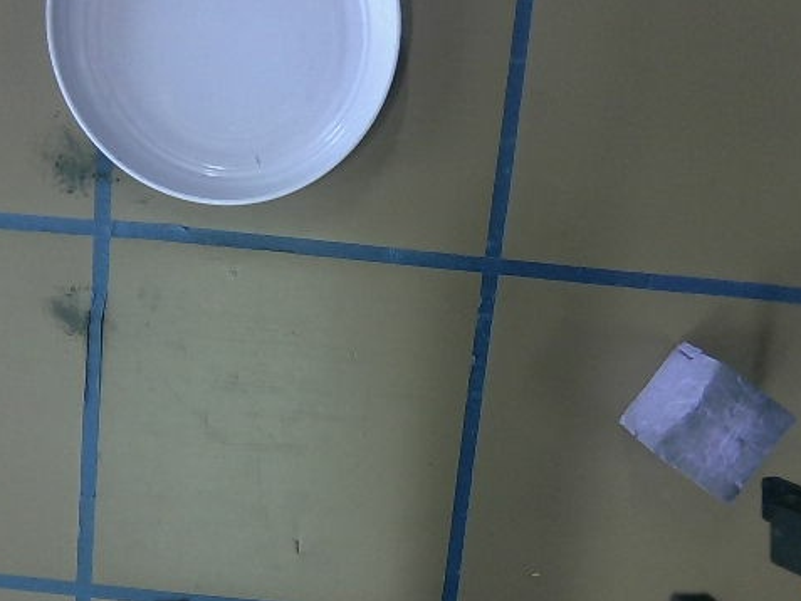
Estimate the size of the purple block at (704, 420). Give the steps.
True size ≈ 7.8 cm
Edge pixels: (651, 379), (761, 464)
Size in the image = √((761 − 651)² + (464 − 379)²) = 139 px
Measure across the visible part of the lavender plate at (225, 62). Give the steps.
True size ≈ 19.3 cm
Edge pixels: (52, 67), (395, 67)
Size in the image = 395 − 52 = 343 px
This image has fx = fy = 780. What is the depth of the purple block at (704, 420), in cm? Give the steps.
Distance from the camera = focal length × true size ÷ size in the image = 780 × 7.8 ÷ 139 = 43.8 cm
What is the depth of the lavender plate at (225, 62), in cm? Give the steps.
Distance from the camera = focal length × true size ÷ size in the image = 780 × 19.3 ÷ 343 = 43.9 cm
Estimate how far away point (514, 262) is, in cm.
47.8
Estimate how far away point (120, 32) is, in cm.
45.3
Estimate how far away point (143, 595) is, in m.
0.513
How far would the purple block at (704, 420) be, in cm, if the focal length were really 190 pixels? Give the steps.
Distance from the camera = focal length × true size ÷ size in the image = 190 × 7.8 ÷ 139 = 10.7 cm
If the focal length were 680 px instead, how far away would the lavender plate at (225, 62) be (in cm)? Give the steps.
Distance from the camera = focal length × true size ÷ size in the image = 680 × 19.3 ÷ 343 = 38.3 cm
